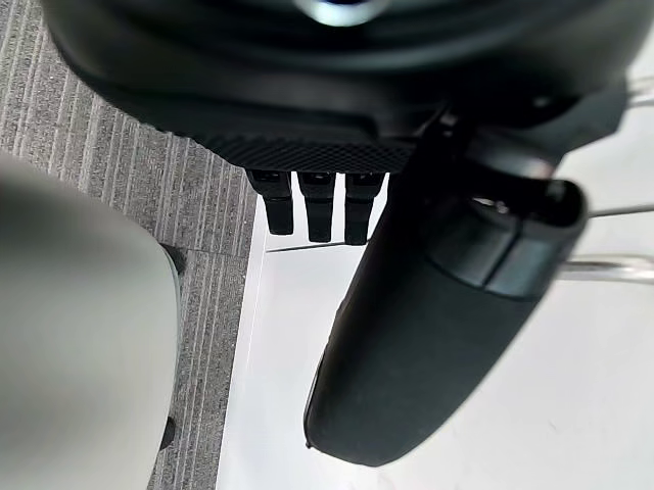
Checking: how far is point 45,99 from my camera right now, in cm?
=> about 48.8 centimeters
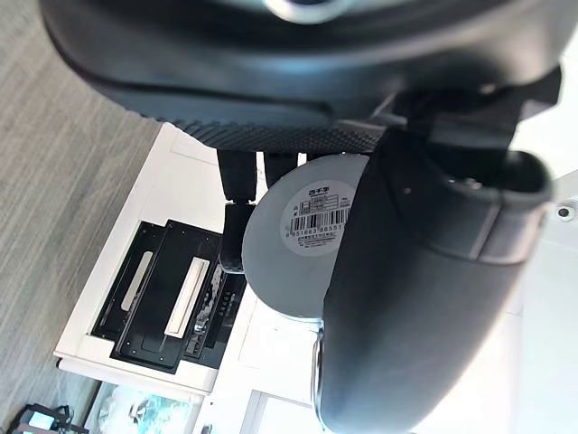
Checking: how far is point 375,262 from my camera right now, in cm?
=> about 5.1 centimeters
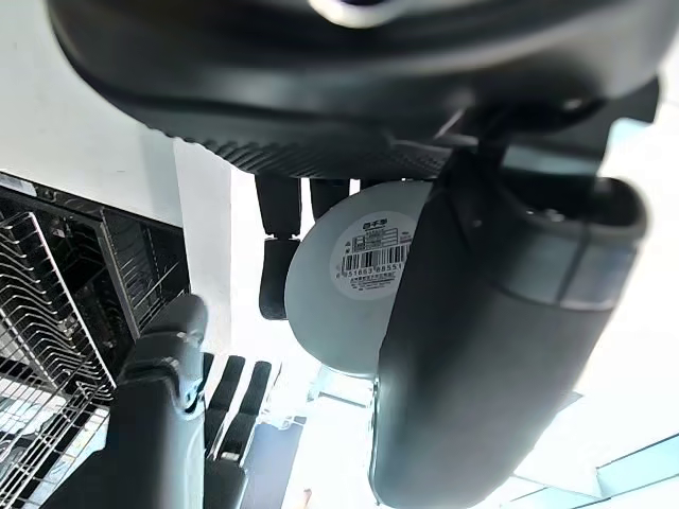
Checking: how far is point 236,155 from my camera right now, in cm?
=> about 8.2 centimeters
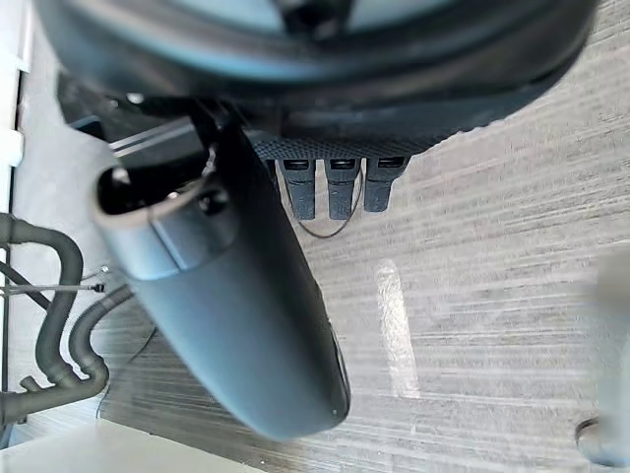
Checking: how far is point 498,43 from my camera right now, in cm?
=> about 4.4 centimeters
